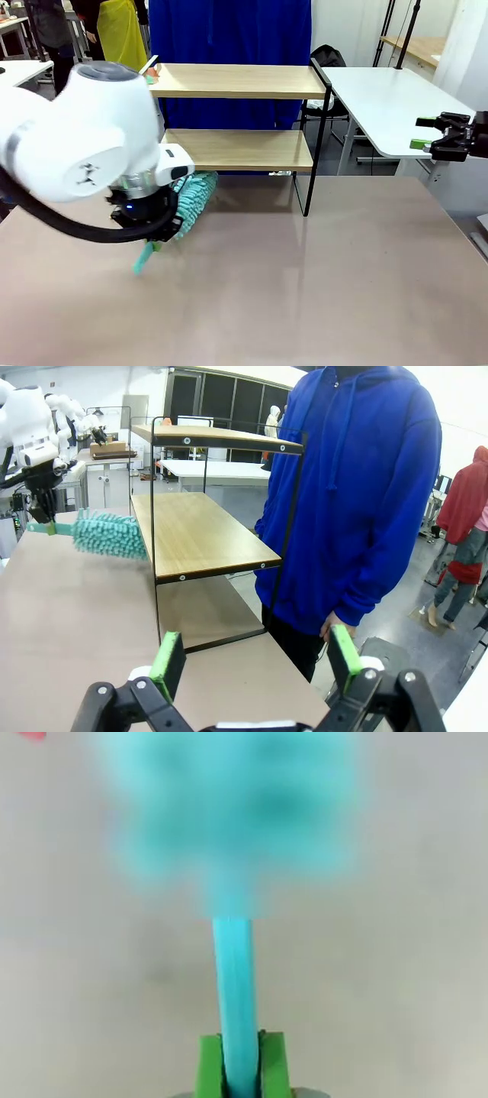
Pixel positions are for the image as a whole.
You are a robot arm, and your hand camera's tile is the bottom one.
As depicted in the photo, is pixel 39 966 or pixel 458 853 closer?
pixel 458 853

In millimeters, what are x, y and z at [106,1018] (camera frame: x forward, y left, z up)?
(267, 79, -60)

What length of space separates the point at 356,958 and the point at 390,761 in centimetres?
10.4

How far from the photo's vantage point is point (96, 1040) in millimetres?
272

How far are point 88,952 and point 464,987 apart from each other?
214 mm

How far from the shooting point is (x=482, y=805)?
229 millimetres

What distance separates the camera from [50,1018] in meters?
0.270

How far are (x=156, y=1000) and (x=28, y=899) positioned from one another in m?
0.093

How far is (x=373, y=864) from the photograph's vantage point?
0.240 m

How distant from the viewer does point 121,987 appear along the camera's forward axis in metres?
0.262

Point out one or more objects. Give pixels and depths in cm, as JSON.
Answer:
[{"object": "handle", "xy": [235, 983], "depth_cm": 12.9}]

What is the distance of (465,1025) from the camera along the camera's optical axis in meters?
0.261

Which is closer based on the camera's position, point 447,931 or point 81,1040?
point 447,931

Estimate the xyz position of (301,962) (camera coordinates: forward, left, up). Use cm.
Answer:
(25.4, -3.1, -2.5)

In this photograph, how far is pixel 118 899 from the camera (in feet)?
0.819

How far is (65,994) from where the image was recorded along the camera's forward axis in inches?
10.44

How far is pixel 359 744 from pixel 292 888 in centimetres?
8.1

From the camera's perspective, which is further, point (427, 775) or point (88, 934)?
point (88, 934)
